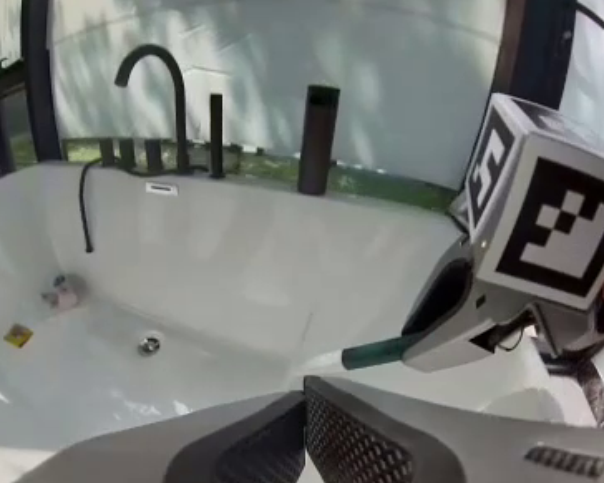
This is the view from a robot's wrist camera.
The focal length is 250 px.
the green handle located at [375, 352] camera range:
19.6 cm
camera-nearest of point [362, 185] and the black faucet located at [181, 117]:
the black faucet located at [181, 117]
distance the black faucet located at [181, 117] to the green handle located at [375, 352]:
62.4 cm
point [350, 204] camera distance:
51.4 cm
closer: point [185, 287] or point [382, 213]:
point [382, 213]
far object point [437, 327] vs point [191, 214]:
point [191, 214]
